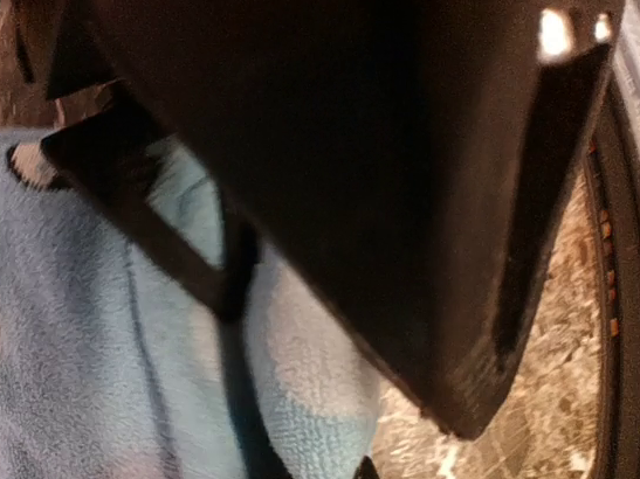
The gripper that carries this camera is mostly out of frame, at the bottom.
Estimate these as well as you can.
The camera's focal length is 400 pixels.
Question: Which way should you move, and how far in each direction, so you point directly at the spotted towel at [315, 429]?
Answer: 0.5 centimetres to the left / 1.9 centimetres up

